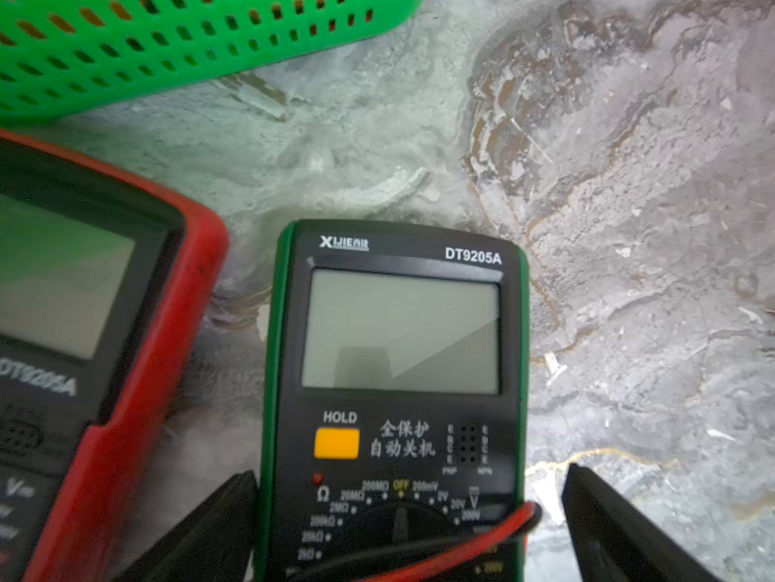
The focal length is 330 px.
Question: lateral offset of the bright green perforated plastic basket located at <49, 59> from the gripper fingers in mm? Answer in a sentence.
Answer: Laterally, the bright green perforated plastic basket located at <49, 59> lies away from the gripper tips by 106mm left.

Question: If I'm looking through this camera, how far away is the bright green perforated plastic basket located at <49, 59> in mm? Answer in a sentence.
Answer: The camera is separated from the bright green perforated plastic basket located at <49, 59> by 95mm.

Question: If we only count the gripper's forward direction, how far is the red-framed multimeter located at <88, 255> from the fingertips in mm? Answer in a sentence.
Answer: The remaining forward travel before the fingers are even with the red-framed multimeter located at <88, 255> is 27mm.

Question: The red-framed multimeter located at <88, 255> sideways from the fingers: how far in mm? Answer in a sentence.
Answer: Taken left-right from the claw, the red-framed multimeter located at <88, 255> is located 93mm left.

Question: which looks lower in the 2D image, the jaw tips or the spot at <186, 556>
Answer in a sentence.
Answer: In the 2D image, the spot at <186, 556> appears lower than the jaw tips.

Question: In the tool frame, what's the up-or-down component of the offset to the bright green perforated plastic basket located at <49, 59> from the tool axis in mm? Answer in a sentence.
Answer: In the gripper frame, the vertical correction needed to align with the bright green perforated plastic basket located at <49, 59> is 103mm up.

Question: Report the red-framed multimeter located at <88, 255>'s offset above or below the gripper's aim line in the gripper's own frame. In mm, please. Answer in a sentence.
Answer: In the gripper frame, the vertical correction needed to align with the red-framed multimeter located at <88, 255> is 56mm up.

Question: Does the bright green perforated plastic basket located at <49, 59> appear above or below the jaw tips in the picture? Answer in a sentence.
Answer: The bright green perforated plastic basket located at <49, 59> appears above the jaw tips in the picture.

